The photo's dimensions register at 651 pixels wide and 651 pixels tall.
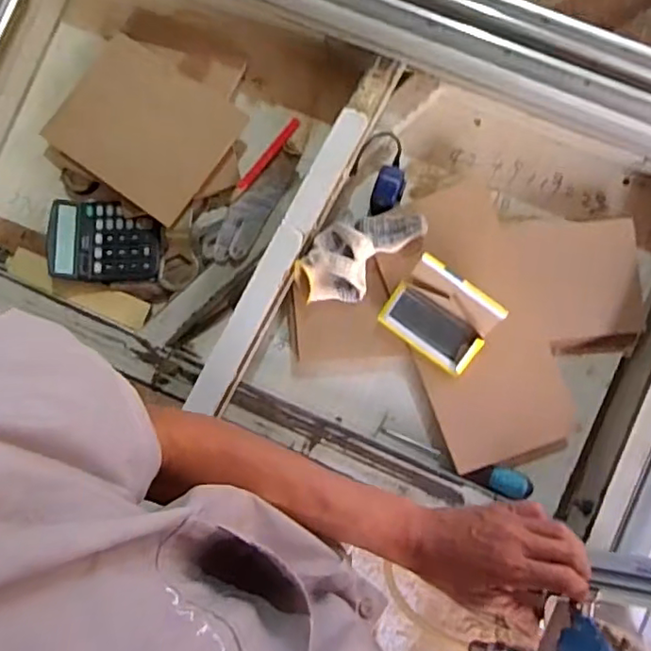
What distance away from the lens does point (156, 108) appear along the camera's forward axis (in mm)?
842

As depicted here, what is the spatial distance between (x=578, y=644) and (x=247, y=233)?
1.942 ft

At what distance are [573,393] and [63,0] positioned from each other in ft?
3.029

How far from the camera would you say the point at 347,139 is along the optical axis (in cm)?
77.0

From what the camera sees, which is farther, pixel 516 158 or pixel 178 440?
pixel 516 158

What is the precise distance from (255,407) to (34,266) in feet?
1.310

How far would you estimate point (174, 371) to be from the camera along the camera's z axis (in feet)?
2.657

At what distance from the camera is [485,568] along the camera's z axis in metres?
0.473

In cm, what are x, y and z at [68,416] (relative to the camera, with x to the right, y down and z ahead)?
(-12.8, 4.5, 29.7)

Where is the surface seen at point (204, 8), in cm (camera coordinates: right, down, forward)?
(-17.8, -46.6, 87.2)

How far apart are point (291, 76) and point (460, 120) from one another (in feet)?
0.846

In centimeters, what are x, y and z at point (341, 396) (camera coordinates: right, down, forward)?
(2.2, 10.0, 83.2)

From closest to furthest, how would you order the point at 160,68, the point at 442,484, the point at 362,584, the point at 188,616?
the point at 188,616 → the point at 362,584 → the point at 442,484 → the point at 160,68

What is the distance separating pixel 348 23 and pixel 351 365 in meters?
0.450

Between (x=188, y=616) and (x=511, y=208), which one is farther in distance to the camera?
(x=511, y=208)

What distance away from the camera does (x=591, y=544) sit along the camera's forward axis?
718 millimetres

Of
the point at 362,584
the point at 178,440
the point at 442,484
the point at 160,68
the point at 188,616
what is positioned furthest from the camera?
the point at 160,68

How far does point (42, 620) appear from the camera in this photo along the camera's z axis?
0.706ft

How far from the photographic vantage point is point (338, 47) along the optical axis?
83.1 cm

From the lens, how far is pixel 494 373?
0.786 m

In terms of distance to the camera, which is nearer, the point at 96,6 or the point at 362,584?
the point at 362,584

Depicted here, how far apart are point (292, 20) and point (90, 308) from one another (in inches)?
19.40

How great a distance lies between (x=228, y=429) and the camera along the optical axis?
1.534 ft
